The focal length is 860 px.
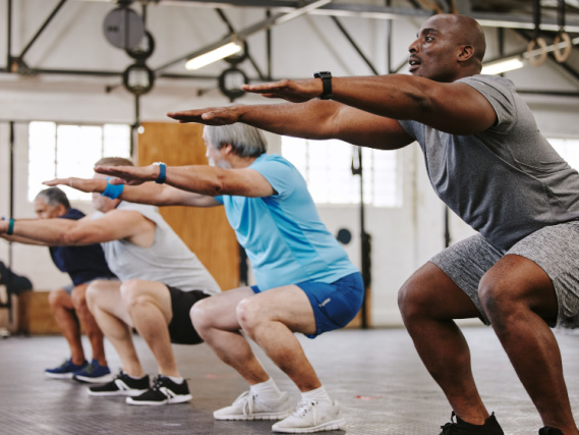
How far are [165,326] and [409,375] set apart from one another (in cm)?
187

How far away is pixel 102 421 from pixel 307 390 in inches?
31.3

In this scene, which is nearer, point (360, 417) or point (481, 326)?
point (360, 417)

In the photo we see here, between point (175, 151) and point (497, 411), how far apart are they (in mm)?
7276

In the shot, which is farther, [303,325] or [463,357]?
[303,325]

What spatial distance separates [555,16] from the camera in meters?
12.7

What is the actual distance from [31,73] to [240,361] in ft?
27.8

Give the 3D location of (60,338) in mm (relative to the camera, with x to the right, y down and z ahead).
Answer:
(-2468, 1306, 9239)

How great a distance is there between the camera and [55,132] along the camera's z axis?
11.1 m

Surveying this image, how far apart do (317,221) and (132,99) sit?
339 inches

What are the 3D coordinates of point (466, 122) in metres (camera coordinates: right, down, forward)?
(0.39, -0.21, 1.89)

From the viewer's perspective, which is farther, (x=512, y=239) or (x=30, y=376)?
(x=30, y=376)

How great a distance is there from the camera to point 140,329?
3.76m

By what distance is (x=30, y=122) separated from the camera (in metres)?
10.9

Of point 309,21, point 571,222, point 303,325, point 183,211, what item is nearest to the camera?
point 571,222

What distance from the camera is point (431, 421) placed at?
3177 millimetres

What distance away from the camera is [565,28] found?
9.53 m

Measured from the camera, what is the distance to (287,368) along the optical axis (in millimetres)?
3002

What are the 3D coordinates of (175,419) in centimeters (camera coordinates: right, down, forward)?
(-43, 76, 324)

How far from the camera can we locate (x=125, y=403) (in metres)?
3.70

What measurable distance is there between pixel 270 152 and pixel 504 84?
962cm

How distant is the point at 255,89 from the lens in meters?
1.76

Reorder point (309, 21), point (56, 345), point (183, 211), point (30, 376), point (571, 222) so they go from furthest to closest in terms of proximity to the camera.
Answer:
point (309, 21)
point (183, 211)
point (56, 345)
point (30, 376)
point (571, 222)
